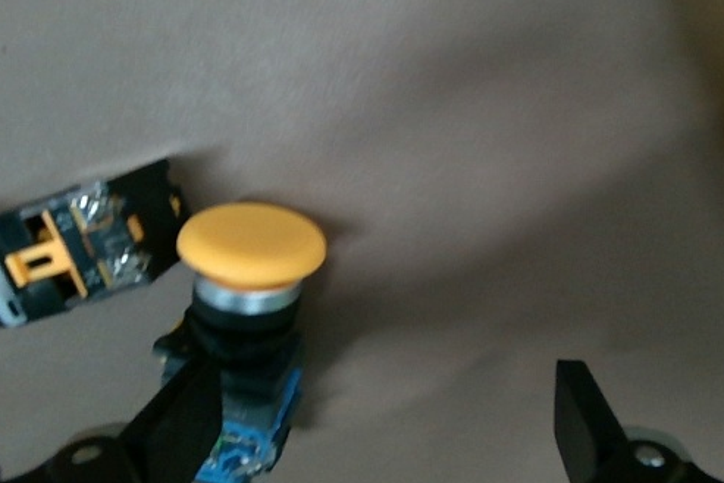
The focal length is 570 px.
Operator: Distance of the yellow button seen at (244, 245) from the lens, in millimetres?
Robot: 146 millimetres
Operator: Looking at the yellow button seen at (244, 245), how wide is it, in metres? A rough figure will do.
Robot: 0.04 metres
